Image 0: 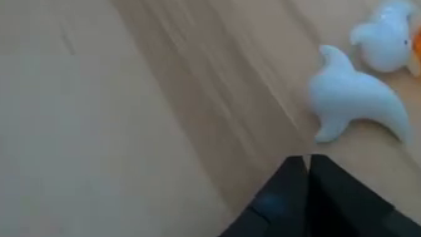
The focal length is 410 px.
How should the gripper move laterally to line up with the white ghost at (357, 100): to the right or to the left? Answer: Right.
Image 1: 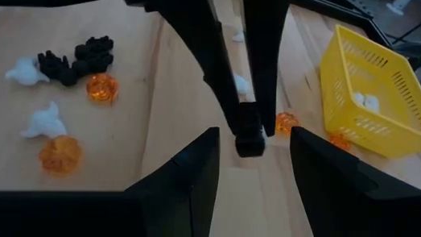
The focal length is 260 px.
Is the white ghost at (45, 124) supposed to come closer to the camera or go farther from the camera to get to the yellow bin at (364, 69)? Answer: Farther.
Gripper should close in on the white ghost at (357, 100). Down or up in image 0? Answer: Up.
